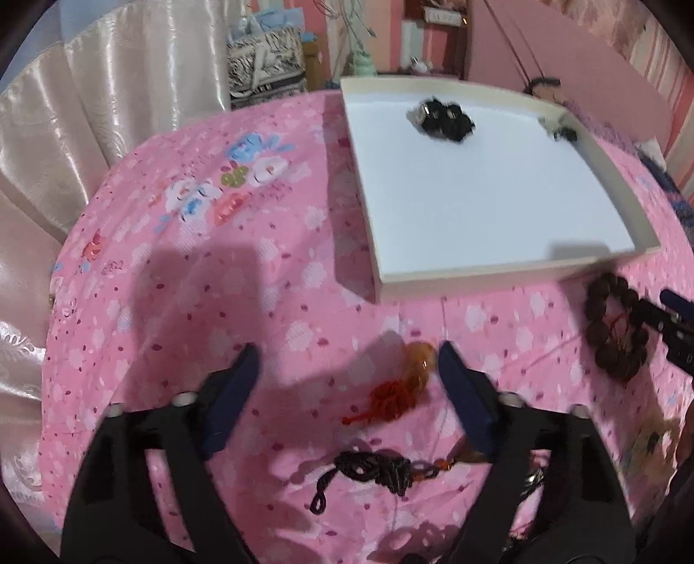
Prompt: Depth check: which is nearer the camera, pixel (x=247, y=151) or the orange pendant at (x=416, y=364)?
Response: orange pendant at (x=416, y=364)

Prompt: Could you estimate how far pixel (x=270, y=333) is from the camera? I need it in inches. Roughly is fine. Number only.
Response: 6

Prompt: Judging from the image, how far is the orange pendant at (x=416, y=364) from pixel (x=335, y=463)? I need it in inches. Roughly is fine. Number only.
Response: 3

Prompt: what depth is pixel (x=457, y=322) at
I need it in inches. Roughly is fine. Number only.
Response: 6

